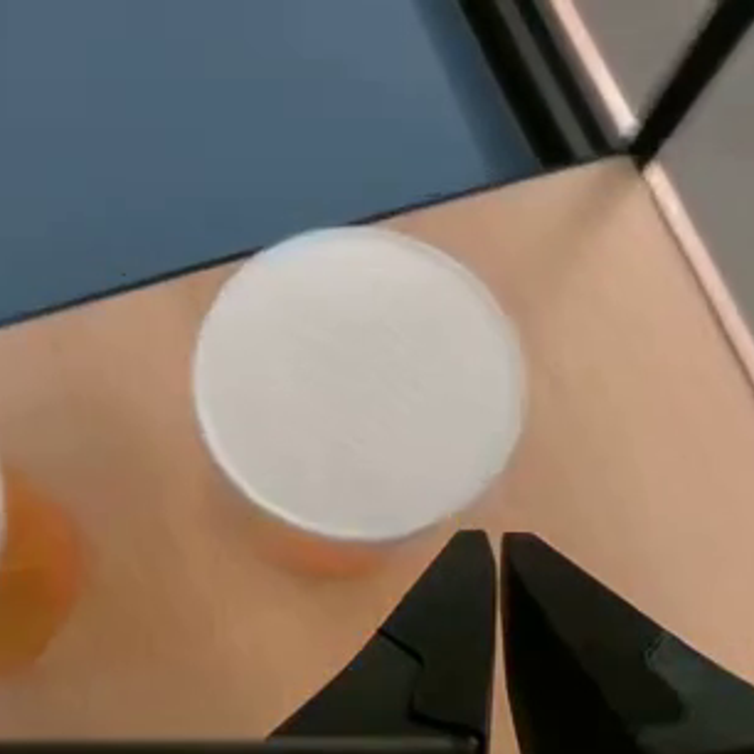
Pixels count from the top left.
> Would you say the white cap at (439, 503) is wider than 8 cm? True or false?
false
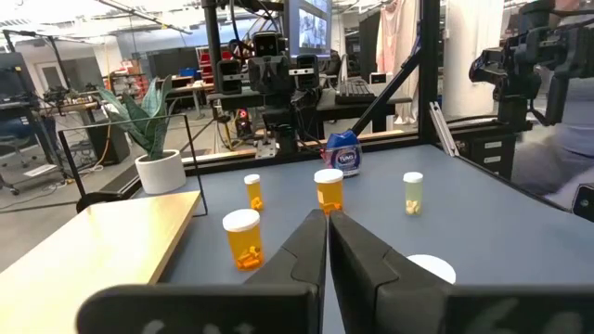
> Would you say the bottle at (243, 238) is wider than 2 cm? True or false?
true
